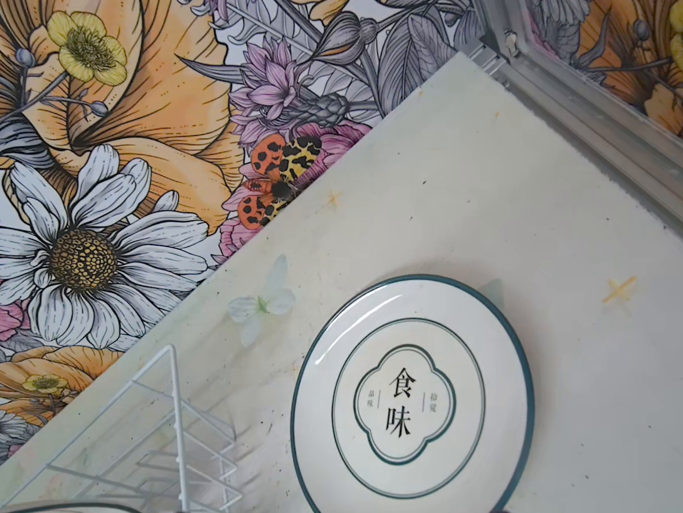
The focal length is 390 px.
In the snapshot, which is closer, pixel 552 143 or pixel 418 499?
pixel 418 499

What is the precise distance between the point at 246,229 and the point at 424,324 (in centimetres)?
33.7

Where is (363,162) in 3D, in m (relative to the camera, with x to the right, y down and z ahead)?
(0.025, -0.100, 0.479)

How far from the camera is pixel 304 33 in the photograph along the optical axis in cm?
44.3

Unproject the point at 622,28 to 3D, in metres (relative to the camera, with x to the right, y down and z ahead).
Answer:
(0.217, -0.161, 0.328)

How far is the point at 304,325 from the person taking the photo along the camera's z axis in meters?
0.411

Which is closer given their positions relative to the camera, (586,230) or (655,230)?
(655,230)

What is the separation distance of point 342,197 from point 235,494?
0.320 m

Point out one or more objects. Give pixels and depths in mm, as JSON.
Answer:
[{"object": "green-rimmed plate", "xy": [412, 418], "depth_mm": 288}, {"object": "counter", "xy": [637, 454], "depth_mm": 211}]

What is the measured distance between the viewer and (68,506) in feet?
0.782

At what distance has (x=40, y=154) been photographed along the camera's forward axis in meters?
0.436

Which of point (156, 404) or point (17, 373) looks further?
point (17, 373)

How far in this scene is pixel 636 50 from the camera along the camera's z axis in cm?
32.7

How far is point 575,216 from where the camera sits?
0.299 meters

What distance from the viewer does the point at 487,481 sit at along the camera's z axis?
23.3 centimetres

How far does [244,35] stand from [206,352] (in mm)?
338

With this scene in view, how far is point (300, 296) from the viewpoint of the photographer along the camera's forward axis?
43.5 centimetres

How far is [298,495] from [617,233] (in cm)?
31.2
